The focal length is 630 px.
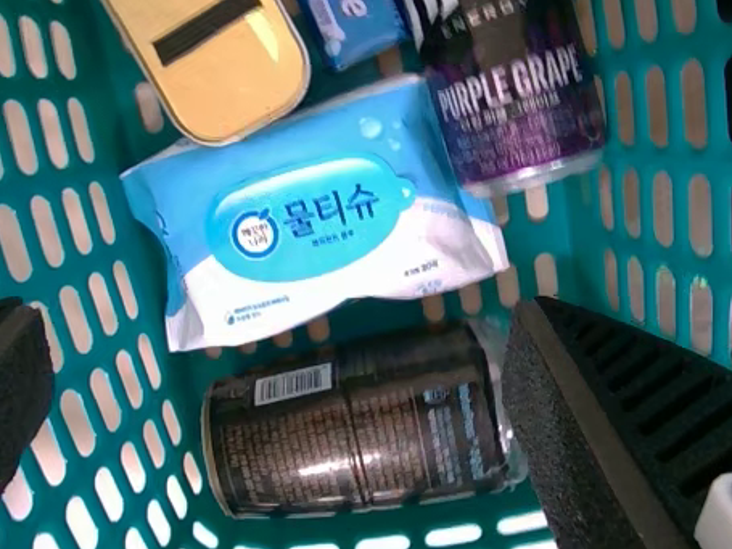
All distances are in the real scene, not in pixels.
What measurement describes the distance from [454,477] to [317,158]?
0.439ft

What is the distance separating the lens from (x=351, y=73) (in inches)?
10.03

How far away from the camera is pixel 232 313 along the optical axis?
0.25 metres

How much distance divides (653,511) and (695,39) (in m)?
0.16

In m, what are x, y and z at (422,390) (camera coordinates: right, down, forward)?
(0.021, 0.044, 0.242)

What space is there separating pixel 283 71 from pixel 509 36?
7.9cm

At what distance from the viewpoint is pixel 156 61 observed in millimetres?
224

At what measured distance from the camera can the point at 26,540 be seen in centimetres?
18.7

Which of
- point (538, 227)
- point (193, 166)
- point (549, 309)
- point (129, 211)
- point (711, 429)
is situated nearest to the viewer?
point (711, 429)

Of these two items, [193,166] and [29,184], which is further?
[193,166]

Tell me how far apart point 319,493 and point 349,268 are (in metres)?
0.09

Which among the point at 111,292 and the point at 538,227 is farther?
the point at 538,227

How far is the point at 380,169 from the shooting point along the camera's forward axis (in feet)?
0.79

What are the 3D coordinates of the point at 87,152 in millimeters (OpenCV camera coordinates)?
(-113, -50, 246)

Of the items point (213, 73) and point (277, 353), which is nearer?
point (213, 73)

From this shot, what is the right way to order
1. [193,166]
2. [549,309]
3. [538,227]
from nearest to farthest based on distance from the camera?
1. [549,309]
2. [193,166]
3. [538,227]

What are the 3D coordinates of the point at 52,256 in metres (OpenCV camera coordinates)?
(-0.113, -0.006, 0.217)

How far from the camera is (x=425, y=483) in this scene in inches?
9.76

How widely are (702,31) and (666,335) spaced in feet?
0.35

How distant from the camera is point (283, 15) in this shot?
0.722 ft

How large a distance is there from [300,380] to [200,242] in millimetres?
69

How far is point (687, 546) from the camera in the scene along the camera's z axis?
0.222ft

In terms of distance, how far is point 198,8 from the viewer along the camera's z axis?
22.0 centimetres
